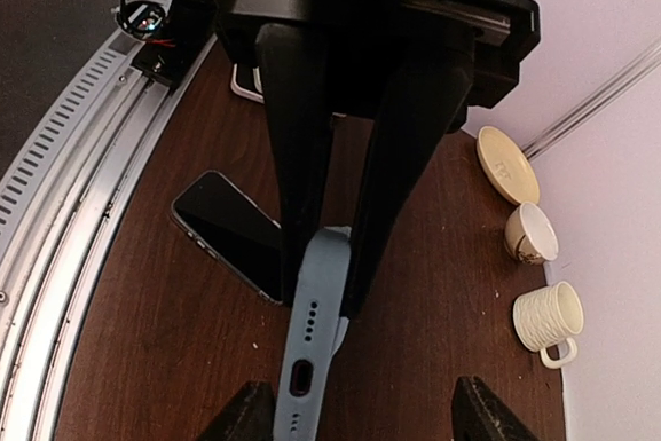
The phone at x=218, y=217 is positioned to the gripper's left.
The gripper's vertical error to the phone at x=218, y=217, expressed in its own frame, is 8.5cm down.
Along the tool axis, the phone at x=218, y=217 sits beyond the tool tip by 26.8cm.
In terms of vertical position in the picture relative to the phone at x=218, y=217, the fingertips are further down.
